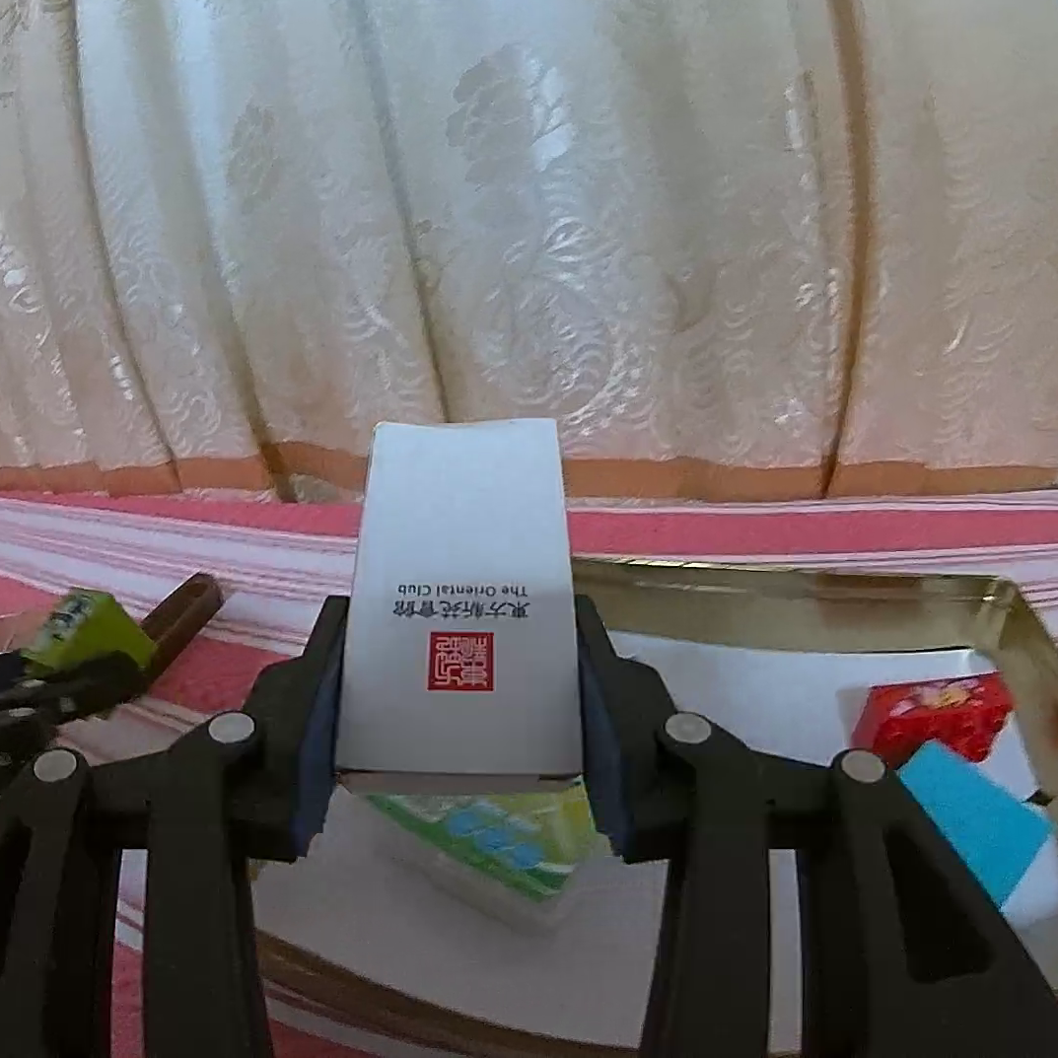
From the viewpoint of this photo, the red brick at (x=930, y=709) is 15 cm away.
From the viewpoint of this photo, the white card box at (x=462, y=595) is 10 cm away.
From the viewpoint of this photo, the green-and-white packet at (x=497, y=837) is 15 cm away.
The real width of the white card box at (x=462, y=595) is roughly 4 cm.
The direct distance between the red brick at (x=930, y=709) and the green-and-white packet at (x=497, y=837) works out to 16 cm.
